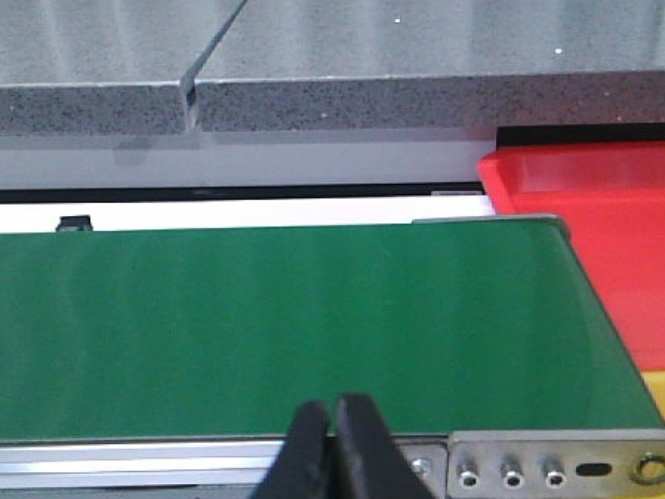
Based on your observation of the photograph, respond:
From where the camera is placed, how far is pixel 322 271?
338 millimetres

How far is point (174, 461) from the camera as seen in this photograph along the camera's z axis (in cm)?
25.1

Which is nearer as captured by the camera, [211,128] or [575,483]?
[575,483]

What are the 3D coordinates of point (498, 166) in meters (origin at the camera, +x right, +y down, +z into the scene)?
(0.121, -0.060, 0.533)

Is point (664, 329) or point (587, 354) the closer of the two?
point (587, 354)

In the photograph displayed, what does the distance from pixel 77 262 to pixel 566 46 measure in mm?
395

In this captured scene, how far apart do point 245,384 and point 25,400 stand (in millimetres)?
81

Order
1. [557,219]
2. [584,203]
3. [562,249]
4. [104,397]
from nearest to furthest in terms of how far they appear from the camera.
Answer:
[104,397]
[562,249]
[557,219]
[584,203]

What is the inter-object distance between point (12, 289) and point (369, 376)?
0.174 m

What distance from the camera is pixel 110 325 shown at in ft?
1.011

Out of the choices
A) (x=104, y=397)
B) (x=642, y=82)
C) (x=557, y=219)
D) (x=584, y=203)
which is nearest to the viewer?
(x=104, y=397)

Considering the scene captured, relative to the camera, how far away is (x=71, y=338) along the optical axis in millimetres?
302

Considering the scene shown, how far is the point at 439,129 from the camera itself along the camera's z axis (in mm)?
534

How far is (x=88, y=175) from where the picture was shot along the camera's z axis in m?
0.568

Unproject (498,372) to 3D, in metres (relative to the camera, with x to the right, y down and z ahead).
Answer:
(0.062, 0.046, 0.273)

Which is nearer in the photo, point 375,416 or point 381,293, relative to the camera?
point 375,416

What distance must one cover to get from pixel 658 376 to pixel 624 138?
0.269m

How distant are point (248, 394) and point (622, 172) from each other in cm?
38.5

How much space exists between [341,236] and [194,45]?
30.1 cm

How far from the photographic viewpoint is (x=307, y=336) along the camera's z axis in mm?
296

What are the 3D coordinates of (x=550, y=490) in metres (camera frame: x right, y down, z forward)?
(0.073, 0.081, 0.246)

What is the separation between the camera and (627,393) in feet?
0.859

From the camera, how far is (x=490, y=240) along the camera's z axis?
1.170ft
